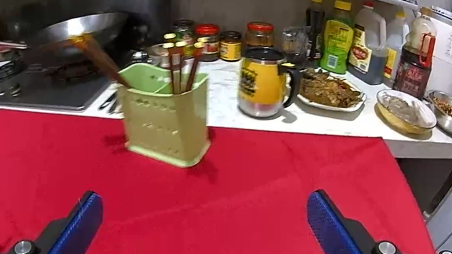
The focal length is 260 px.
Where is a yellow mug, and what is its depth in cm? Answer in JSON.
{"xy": [261, 90], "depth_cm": 49.2}
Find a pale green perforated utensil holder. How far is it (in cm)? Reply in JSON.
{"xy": [164, 125], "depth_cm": 38.7}
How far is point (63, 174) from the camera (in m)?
0.394
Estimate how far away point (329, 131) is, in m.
0.494
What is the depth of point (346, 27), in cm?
67.1
